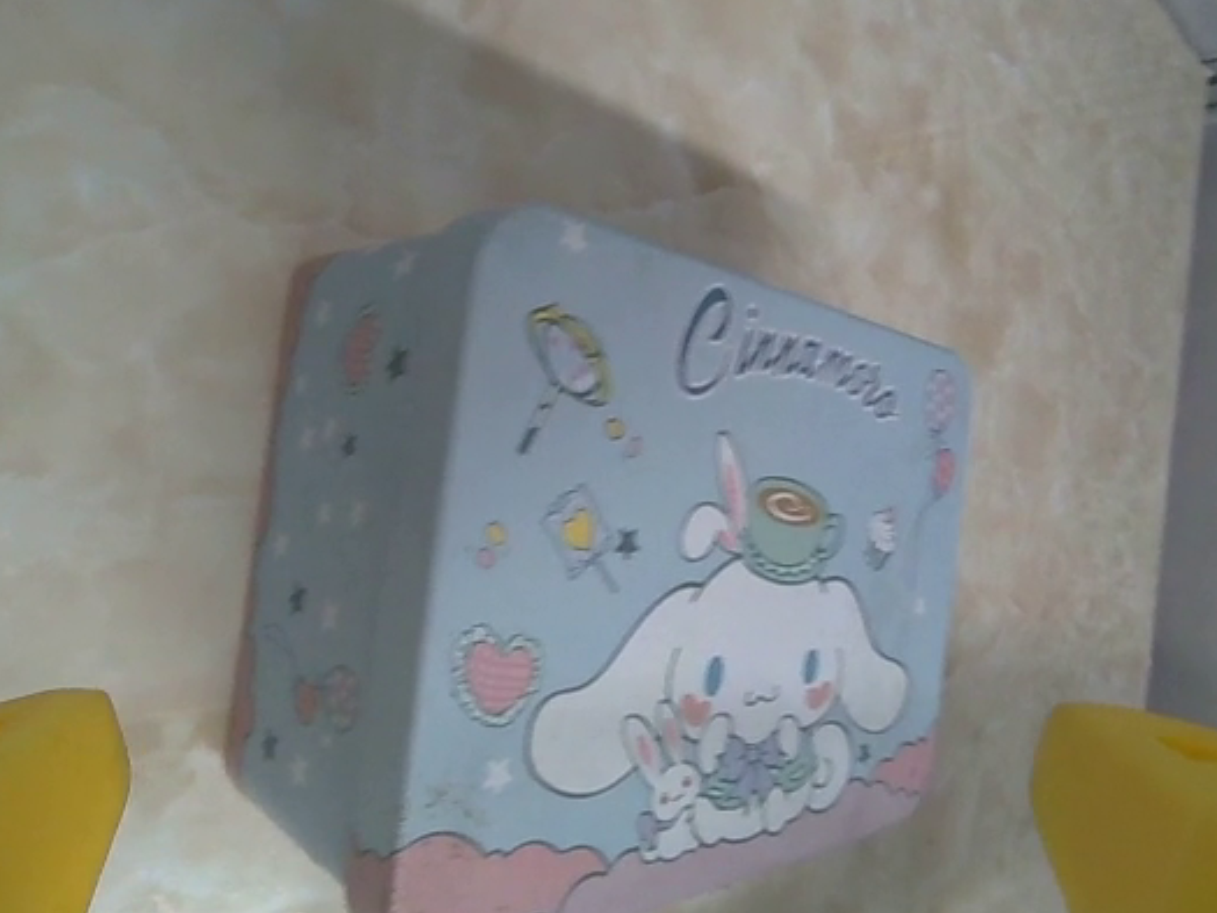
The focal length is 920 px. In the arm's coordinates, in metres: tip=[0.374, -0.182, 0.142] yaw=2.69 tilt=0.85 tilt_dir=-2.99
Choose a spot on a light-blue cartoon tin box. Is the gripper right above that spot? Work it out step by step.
Light-blue cartoon tin box: pixel (611, 588)
Going straight down, the gripper lands at: (152, 568)
Error right in the image ≈ 0.056 m
Error up in the image ≈ 0.002 m
Image right, in the arm's axes = (cos(yaw), sin(yaw)) = (cos(2.69), sin(2.69)) = (-0.900, 0.436)
Image up, in the arm's axes = (-sin(yaw), cos(yaw)) = (-0.436, -0.900)
Move = error right · image right + error up · image up = 0.056 · (-0.900, 0.436) + 0.002 · (-0.436, -0.900) = (-0.051, 0.023) m
Target = tip + move = (0.374, -0.182) + (-0.051, 0.023) = (0.323, -0.159) m
Distance to move = √((-0.051)² + 0.023²) = 0.056 m
Lined up (within 0.02 m)? 0.056 ≥ 0.02, so no
